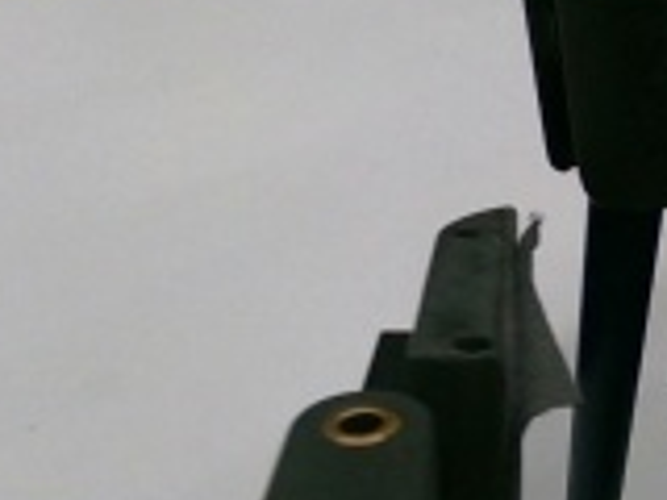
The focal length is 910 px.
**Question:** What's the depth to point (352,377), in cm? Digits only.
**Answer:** 23.7

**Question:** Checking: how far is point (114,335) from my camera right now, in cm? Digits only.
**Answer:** 24.9

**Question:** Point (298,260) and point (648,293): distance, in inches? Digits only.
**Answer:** 7.8

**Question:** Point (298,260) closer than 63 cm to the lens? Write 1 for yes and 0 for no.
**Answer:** 1

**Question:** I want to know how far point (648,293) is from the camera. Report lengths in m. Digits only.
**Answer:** 0.079

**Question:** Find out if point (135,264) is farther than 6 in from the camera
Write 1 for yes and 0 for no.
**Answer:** 1

